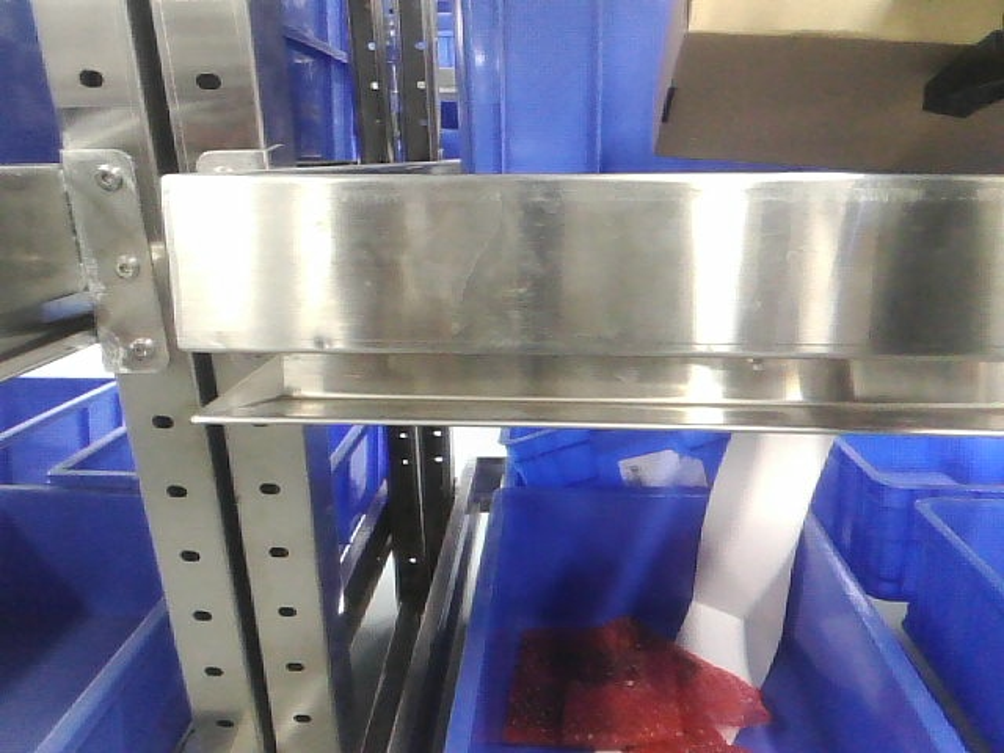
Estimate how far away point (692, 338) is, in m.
0.30
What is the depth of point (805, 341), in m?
0.29
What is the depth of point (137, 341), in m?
0.45
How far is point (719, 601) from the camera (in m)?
0.90
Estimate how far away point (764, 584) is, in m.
0.86
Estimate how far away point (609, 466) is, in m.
0.95
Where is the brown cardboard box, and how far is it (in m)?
(802, 101), 0.379 m
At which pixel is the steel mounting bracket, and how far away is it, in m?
(109, 215), 0.422 m
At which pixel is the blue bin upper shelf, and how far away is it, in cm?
(549, 87), 53.4 cm
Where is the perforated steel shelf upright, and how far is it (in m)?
(239, 581), 0.516 m
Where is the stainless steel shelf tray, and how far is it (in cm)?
(742, 301), 29.3 cm
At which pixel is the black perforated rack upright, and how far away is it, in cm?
(394, 46), 103.0 cm
